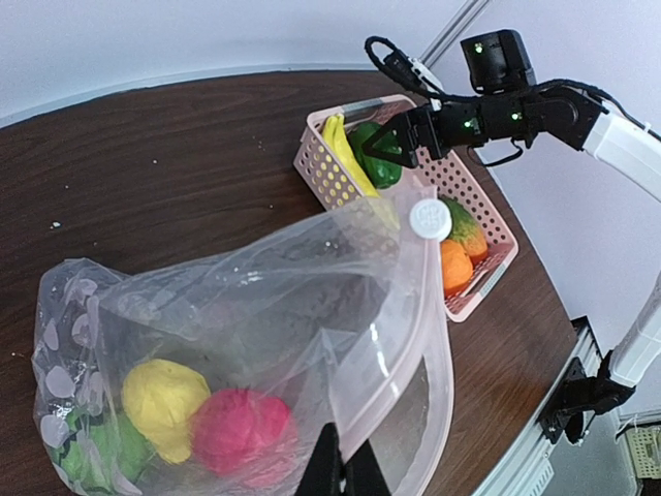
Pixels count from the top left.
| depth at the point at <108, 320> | 25.8 centimeters. |
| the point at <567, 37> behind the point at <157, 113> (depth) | 9.2 centimeters. |
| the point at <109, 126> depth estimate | 35.0 centimeters. |
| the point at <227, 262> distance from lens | 33.8 centimeters. |
